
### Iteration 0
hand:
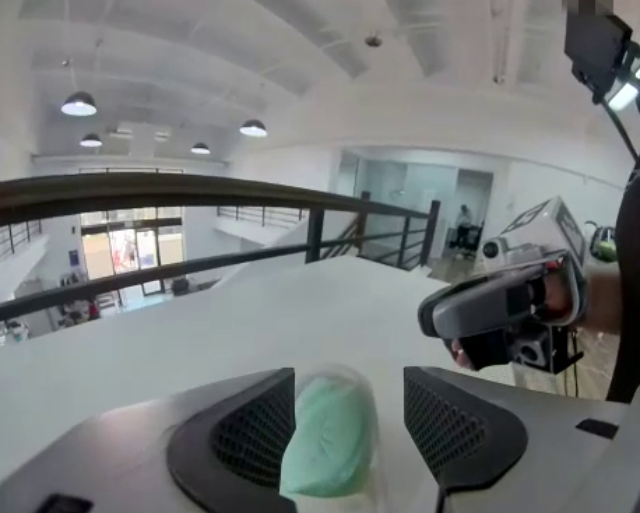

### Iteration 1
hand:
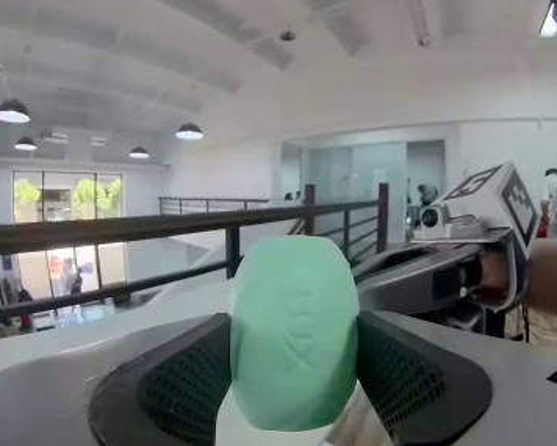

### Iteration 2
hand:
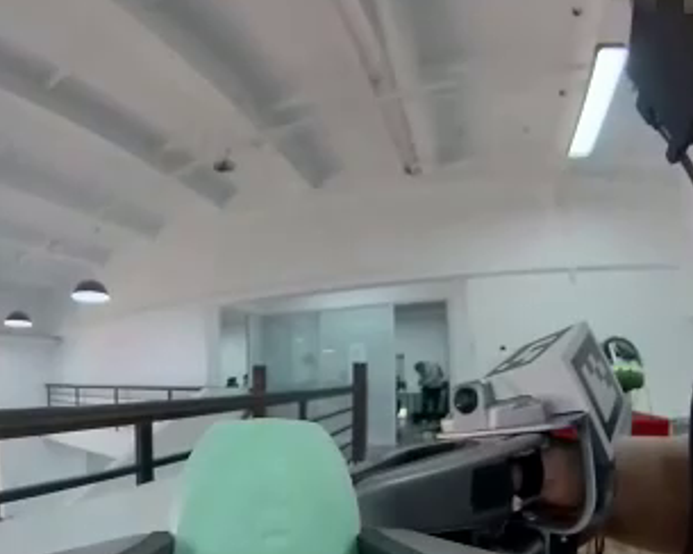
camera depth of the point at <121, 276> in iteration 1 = 7.77 metres
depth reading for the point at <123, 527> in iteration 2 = 0.60 metres
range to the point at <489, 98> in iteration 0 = 2.70 metres
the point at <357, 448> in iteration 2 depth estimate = 4.21 metres
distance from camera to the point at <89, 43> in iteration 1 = 3.02 metres
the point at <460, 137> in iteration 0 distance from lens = 3.24 metres
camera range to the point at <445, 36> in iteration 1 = 2.80 metres
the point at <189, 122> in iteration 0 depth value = 6.11 metres
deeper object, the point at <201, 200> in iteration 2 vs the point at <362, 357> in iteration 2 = The point at <362, 357> in iteration 2
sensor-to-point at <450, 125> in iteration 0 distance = 3.30 metres
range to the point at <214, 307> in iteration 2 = 5.82 metres
